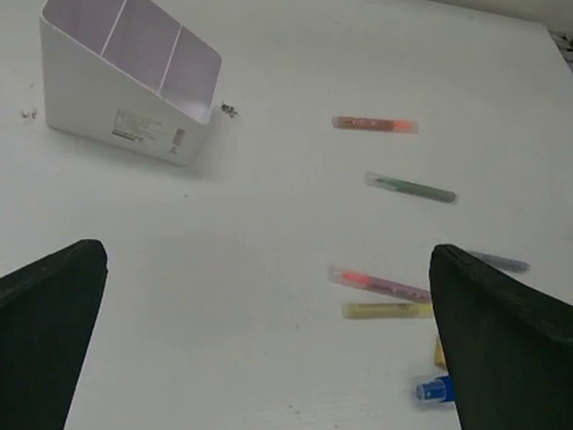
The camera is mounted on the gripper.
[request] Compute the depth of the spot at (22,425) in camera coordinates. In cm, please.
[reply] 10.6 centimetres.
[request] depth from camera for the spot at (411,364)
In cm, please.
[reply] Close to 50.8 centimetres.
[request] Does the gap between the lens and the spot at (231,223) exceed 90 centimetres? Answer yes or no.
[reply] No
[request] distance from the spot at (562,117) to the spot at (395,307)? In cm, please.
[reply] Looks like 47.7 centimetres.
